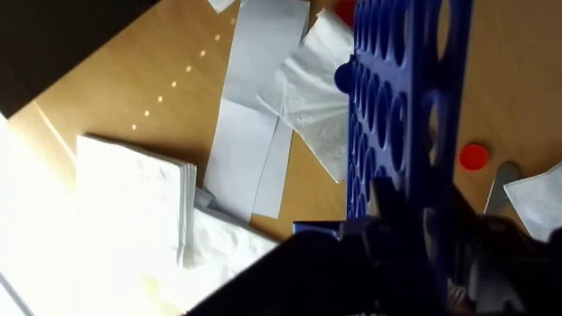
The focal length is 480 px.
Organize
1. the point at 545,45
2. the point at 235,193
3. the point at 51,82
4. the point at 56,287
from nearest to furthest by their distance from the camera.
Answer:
the point at 545,45 < the point at 235,193 < the point at 56,287 < the point at 51,82

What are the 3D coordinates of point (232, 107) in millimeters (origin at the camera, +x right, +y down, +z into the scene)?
(-59, -62, 589)

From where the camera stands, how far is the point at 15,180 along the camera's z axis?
72.7 centimetres

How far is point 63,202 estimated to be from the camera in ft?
2.33

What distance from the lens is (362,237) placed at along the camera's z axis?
12.8cm

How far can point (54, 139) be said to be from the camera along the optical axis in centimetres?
68.4

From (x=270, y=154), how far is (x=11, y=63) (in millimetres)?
507

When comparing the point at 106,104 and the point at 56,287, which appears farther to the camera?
the point at 56,287

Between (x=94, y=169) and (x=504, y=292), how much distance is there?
648 mm

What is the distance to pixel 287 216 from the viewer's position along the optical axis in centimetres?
61.1

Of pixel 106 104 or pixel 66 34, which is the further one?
pixel 66 34

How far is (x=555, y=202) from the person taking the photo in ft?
1.68

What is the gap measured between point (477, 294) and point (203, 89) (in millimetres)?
518

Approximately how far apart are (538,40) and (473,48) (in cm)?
6.6

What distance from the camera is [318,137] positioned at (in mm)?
548

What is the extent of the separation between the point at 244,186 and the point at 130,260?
21.5 cm

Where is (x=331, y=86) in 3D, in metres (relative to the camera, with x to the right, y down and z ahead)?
(0.059, -0.082, 0.541)

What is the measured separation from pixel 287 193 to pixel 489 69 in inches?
11.04

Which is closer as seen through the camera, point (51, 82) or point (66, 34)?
point (51, 82)

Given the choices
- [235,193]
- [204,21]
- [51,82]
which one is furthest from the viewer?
[51,82]

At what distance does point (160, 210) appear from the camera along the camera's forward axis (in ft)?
2.13

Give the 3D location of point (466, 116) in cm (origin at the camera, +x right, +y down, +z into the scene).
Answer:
(20.9, -4.7, 51.8)

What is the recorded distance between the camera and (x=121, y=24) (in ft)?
4.00
